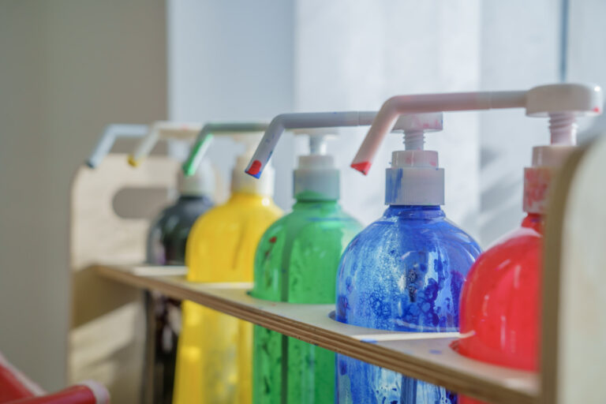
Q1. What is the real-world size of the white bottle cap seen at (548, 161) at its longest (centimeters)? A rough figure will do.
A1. 6

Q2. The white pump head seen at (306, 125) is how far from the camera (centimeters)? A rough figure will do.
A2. 67

